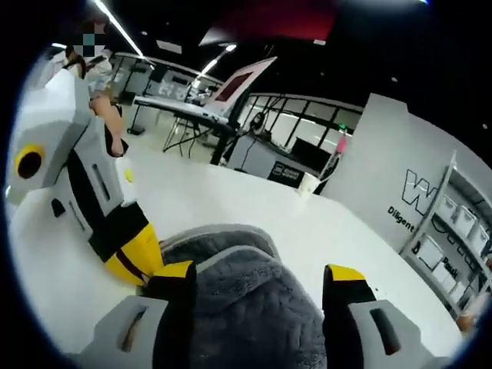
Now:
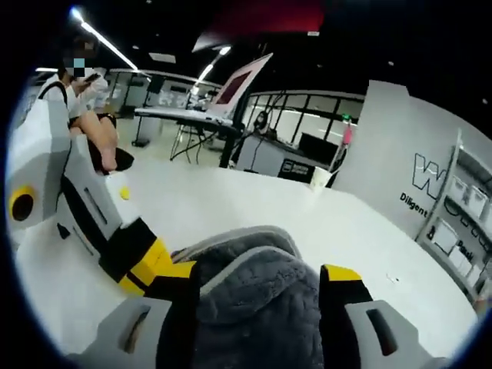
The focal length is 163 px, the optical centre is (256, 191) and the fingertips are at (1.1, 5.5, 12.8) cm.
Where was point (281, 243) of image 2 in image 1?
[261, 243]
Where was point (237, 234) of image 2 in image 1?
[218, 229]
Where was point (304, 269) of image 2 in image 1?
[281, 269]
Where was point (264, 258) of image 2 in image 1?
[243, 256]
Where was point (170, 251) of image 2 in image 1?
[158, 238]
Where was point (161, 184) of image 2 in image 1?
[153, 175]
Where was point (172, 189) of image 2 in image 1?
[163, 180]
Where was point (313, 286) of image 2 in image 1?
[289, 286]
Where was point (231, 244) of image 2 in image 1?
[212, 238]
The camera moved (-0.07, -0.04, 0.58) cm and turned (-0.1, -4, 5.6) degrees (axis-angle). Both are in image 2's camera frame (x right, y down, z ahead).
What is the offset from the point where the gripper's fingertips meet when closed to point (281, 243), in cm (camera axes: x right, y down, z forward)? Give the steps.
Match in image 1: (261, 243)
Lens distortion: small
With the camera's turn undone = (261, 243) rotated by (0.1, 4, -5.6) degrees = (277, 242)
Disparity in x = 277 - 281 = -4 px, too small to triangulate
Depth by eye ~ 17.9 cm
Right of the camera ~ 2.9 cm
Down from the camera ~ 5.9 cm
From the fingertips = (right, down, depth) - fingertips = (2.9, 5.9, 17.9) - (1.1, 5.5, 12.8) = (1.8, 0.4, 5.1) cm
Would closing now pinch that exact spot? no
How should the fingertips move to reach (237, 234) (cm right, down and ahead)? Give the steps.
Match in image 1: (218, 229)
Lens distortion: small
With the camera's turn undone = (218, 229) rotated by (0.1, 4, -5.6) degrees = (234, 231)
Disparity in x = 234 - 237 = -3 px, too small to triangulate
Depth by eye ~ 14.7 cm
Right of the camera = (x - centre x) * depth / focal length = (237 - 256) * 14.7 / 163 = -1.7 cm
Down from the camera = (y - centre y) * depth / focal length = (234 - 191) * 14.7 / 163 = 3.9 cm
From the fingertips = (right, down, depth) - fingertips = (-1.7, 3.9, 14.7) - (1.1, 5.5, 12.8) = (-2.8, -1.6, 1.9) cm
Would closing now pinch that exact spot? no
